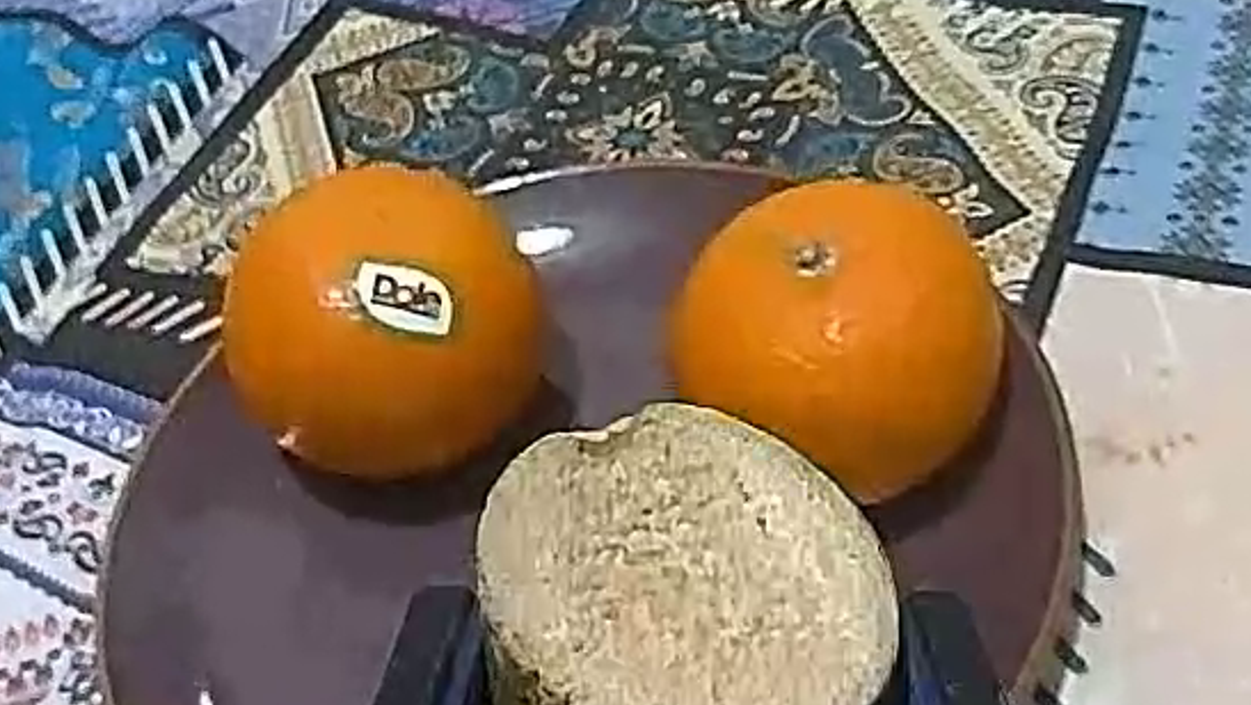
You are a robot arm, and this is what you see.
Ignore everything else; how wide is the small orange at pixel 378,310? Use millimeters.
63
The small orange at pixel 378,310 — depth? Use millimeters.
263
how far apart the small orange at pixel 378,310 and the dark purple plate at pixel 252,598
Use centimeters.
6.7
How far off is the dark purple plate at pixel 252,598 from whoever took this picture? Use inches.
10.8
